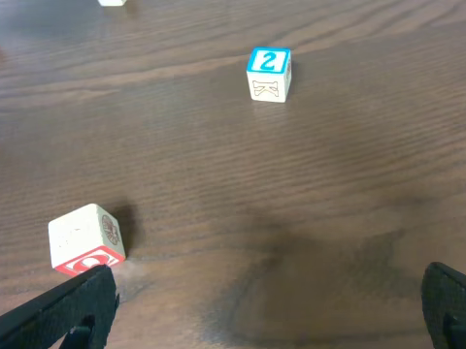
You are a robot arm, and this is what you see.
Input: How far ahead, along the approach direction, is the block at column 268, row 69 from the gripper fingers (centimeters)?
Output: About 17.4 centimeters
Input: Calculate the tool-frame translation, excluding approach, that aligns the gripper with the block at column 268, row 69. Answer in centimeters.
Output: 0.2 centimeters to the right / 4.4 centimeters up
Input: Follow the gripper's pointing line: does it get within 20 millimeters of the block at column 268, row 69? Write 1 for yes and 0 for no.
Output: 0
